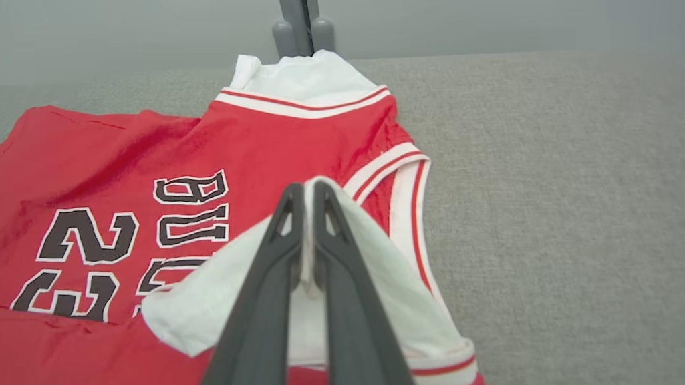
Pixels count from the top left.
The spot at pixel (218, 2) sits 20.5 in from the camera.
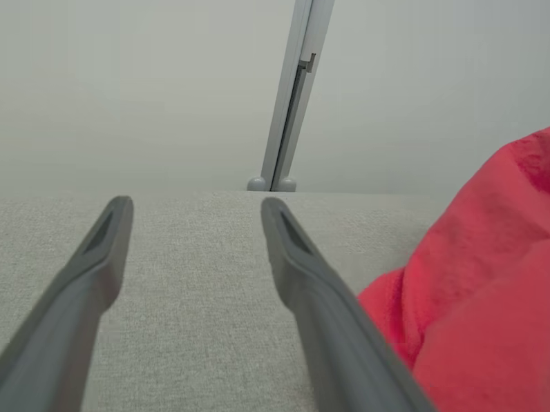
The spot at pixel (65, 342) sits 2.3 in from the camera.
